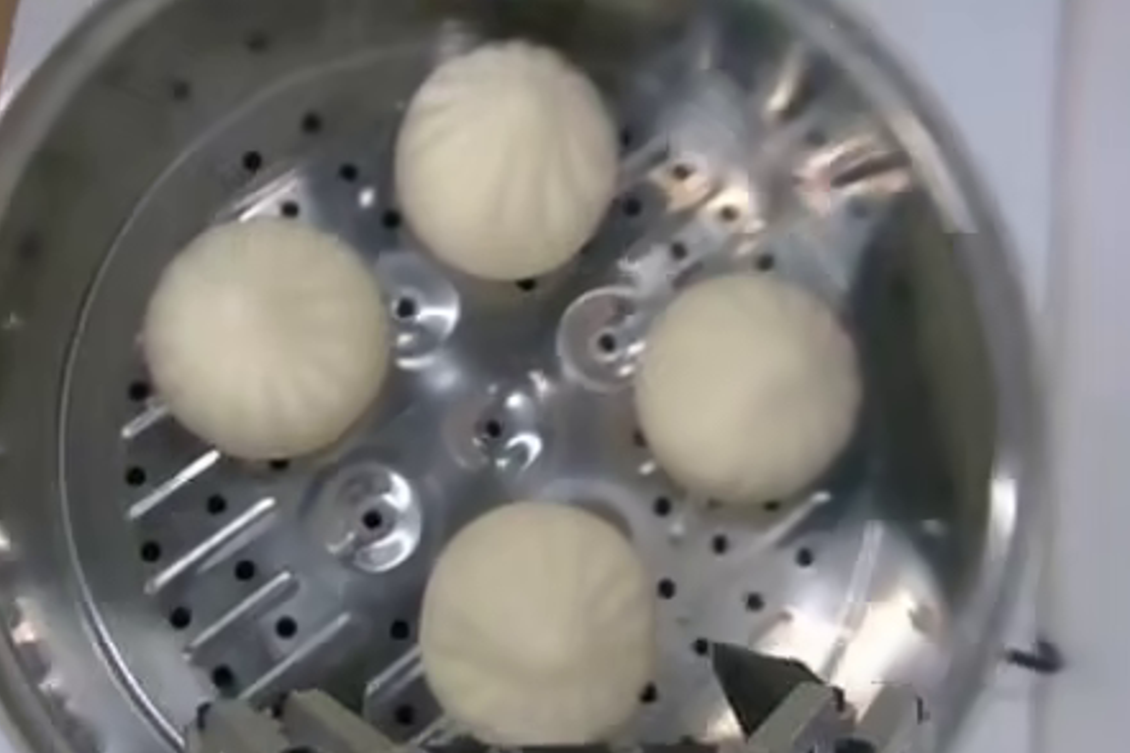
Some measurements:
width of the cream-white baozi at column 506, row 152 in scene	7.2 cm
